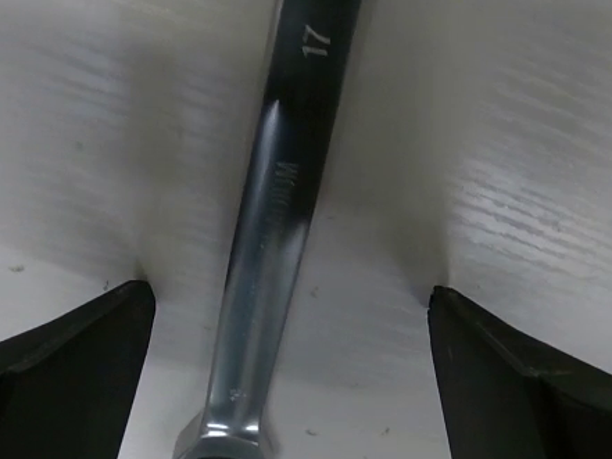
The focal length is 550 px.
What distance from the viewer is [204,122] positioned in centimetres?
11.8

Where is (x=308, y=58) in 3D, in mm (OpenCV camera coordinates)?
(1, -33, 105)

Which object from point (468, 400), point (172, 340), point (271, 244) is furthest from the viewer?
point (172, 340)

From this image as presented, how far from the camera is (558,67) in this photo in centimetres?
10.9

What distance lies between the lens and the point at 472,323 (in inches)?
4.34

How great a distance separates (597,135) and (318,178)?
6.2 centimetres

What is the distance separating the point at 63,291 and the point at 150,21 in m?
0.081

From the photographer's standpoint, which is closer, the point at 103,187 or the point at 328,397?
the point at 103,187

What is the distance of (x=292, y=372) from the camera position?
169mm

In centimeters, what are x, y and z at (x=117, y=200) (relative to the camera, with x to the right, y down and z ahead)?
(-4.5, -0.7, 13.1)

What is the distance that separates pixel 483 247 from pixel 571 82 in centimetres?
4.5

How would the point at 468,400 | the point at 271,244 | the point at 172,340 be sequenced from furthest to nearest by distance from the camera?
the point at 172,340, the point at 271,244, the point at 468,400

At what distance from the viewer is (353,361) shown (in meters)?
0.165

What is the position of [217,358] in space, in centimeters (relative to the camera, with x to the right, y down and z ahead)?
(-2.6, 3.8, 15.9)

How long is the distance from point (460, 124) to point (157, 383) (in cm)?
12.2

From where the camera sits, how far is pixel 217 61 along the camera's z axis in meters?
0.109

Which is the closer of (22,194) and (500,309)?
(22,194)

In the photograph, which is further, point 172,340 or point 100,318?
point 172,340

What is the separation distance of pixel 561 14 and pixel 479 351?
0.215 feet

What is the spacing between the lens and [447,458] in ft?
0.652

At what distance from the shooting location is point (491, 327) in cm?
10.7

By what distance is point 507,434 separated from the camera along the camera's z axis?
88 mm

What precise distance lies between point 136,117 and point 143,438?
0.416ft
